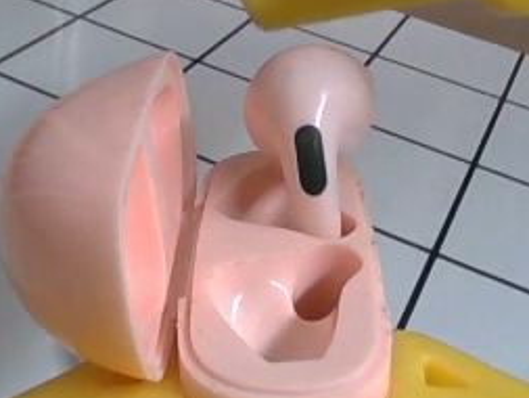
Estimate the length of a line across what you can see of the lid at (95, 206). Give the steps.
Actual size ≈ 2.0 cm
Edge pixels: (0, 192), (184, 220)
Size in the image = √((184 - 0)² + (220 - 192)²) = 186 px
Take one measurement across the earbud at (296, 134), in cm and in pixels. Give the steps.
Actual size ≈ 1.3 cm
Edge pixels: (247, 121), (348, 149)
Size in the image = √((348 - 247)² + (149 - 121)²) = 105 px
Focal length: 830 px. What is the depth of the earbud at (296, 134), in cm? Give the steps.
Depth = focal length × actual size / size in the image = 830 × 1.3 / 105 = 10.3 cm
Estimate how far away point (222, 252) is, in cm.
8.9
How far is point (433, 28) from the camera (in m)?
0.695
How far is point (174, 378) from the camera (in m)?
0.080
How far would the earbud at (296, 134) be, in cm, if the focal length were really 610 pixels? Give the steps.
Depth = focal length × actual size / size in the image = 610 × 1.3 / 105 = 7.6 cm
